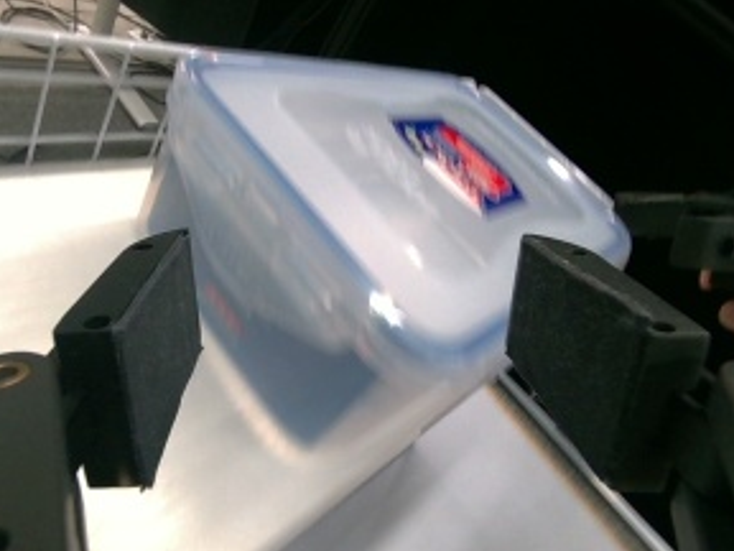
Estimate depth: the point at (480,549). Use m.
About 0.453 m

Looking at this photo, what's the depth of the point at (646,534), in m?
About 0.554 m

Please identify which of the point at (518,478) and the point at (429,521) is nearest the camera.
The point at (429,521)

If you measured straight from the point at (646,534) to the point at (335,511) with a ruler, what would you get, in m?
About 0.340 m

